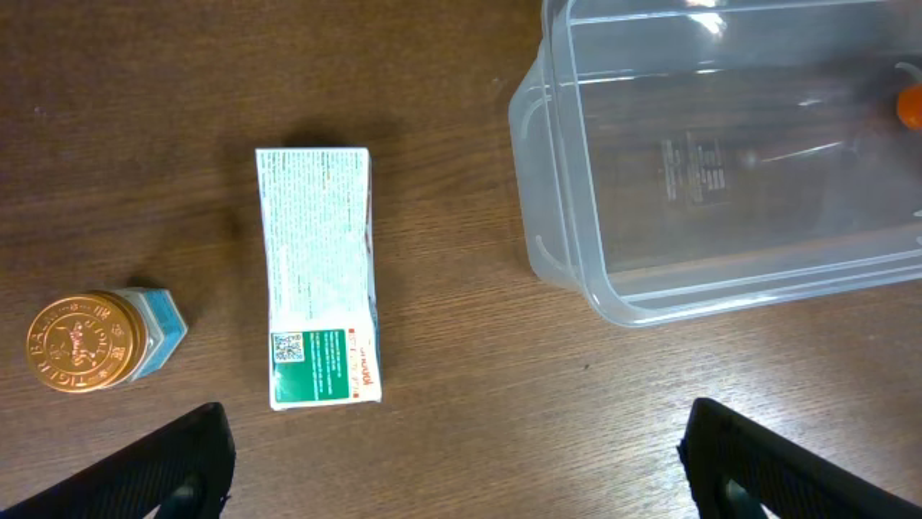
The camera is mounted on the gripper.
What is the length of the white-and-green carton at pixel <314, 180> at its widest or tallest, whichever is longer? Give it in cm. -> 11.7
